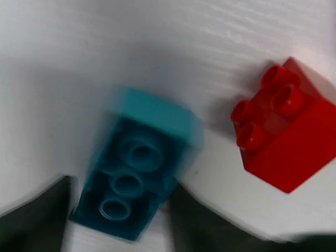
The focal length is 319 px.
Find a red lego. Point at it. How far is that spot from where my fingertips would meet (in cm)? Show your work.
Where the fingertips would meet: at (118, 182), depth ~ 14.9 cm
Red lego: at (298, 138), depth ~ 9.3 cm
Forward = object depth - fingertip depth = 9.3 - 14.9 = -5.6 cm
Right of the fingertips ~ 5.5 cm
Down from the fingertips ~ -1.9 cm
Total distance = sqrt(forward**2 + right**2 + down**2) = sqrt((-5.6)**2 + 5.5**2 + (-1.9)**2) = 8.1 cm
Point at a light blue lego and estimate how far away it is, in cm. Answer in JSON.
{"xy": [136, 166], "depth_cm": 12.2}
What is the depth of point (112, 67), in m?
0.121
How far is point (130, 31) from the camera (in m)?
0.112
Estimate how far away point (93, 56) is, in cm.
11.9
